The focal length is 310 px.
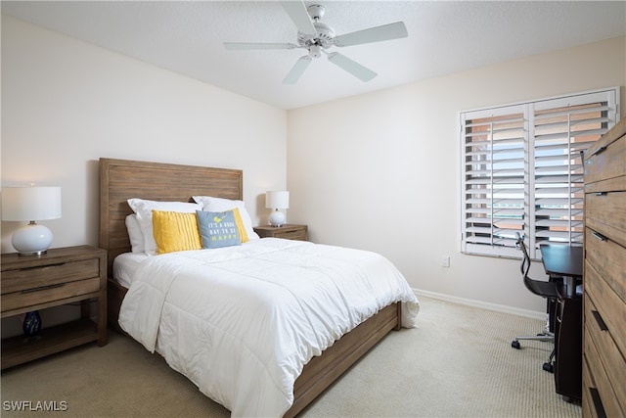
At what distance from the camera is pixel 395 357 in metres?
2.29

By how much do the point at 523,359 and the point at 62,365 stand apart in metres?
3.36

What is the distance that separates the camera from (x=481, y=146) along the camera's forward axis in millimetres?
3314

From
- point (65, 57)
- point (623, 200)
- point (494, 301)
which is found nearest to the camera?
point (623, 200)

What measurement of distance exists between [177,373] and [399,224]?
112 inches

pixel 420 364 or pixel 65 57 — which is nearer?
pixel 420 364

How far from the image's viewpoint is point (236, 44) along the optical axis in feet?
7.37

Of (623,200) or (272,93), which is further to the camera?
(272,93)

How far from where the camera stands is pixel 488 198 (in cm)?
323

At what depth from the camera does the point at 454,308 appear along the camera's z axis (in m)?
3.28

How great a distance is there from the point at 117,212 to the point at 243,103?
218 cm

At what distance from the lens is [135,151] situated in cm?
316

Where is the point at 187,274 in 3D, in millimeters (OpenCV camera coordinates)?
(-853, 445, 2070)

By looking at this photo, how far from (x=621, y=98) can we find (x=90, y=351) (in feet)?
16.0

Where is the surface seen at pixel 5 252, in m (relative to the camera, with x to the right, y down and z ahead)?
(-2.44, 0.34, 2.42)

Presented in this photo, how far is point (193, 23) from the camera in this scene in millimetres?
2469

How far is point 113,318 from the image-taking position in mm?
2672

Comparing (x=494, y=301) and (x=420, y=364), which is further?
(x=494, y=301)

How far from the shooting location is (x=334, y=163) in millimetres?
4438

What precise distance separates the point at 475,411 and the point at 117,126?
370 cm

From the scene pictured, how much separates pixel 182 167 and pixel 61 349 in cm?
196

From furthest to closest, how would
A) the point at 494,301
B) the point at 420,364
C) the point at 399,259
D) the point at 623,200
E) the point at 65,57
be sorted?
the point at 399,259, the point at 494,301, the point at 65,57, the point at 420,364, the point at 623,200

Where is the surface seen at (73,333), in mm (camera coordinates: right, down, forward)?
(-1919, 997, 2449)
